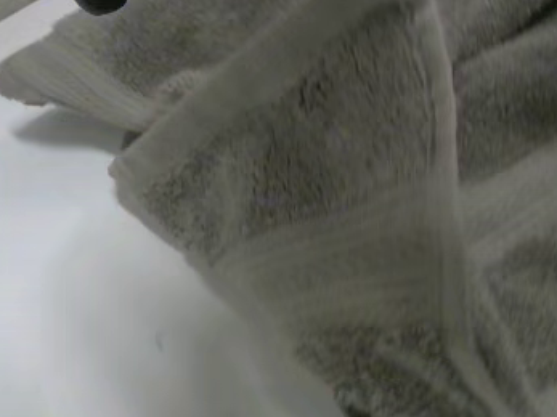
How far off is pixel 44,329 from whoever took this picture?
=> Around 29.8 cm.
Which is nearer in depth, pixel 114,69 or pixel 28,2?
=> Pixel 114,69.
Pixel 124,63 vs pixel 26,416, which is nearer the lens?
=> Pixel 26,416.
